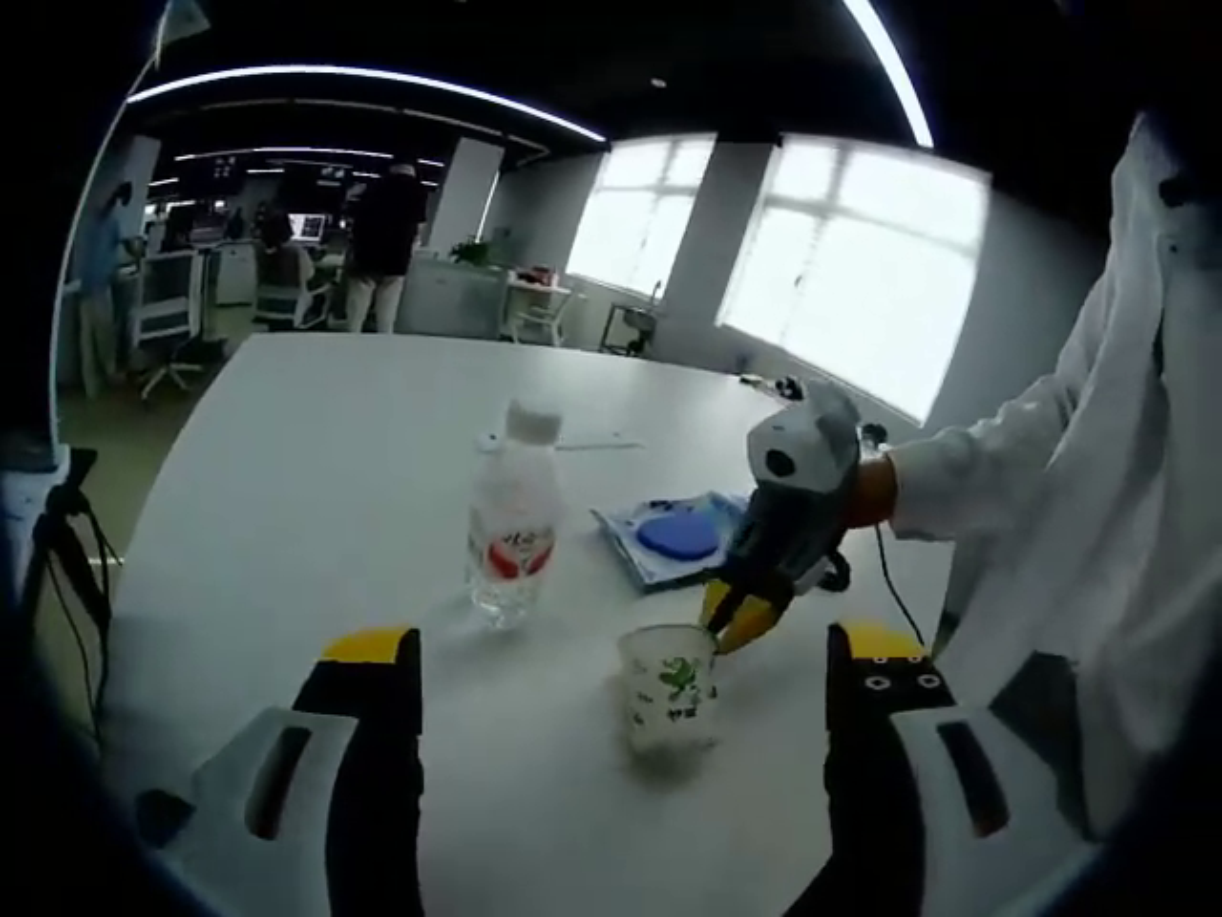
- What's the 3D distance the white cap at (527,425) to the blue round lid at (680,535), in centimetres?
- 28.3 centimetres
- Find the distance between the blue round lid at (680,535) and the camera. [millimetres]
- 453 millimetres
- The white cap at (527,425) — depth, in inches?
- 8.7 inches
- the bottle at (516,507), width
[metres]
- 0.055 metres
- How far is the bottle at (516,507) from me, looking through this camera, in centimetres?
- 23.1 centimetres
